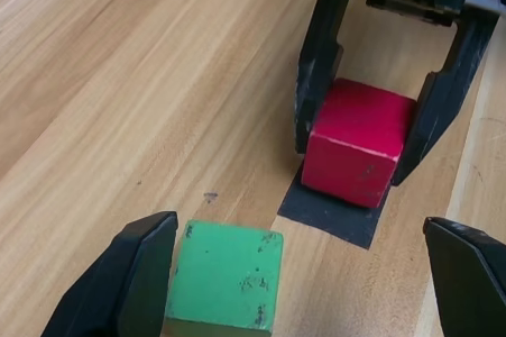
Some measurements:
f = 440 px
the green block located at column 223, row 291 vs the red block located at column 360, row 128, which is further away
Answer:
red block
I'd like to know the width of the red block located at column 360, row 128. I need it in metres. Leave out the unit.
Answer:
0.038
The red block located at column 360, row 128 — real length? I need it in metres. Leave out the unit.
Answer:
0.053
